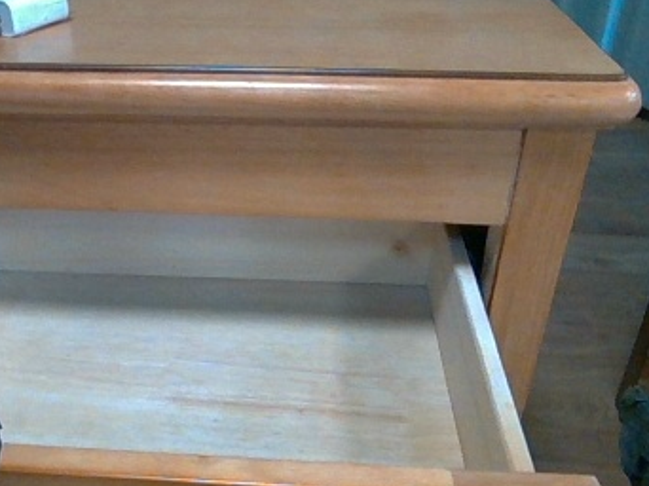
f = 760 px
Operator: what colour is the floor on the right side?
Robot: greyish brown
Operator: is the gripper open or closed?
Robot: can't tell, the gripper's jaws aren't clearly visible in this photo.
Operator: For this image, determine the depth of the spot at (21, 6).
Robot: 0.447 m from the camera.
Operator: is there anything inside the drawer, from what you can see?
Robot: no, it looks empty
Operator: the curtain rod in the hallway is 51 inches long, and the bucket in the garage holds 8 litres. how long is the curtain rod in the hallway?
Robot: 51 inches
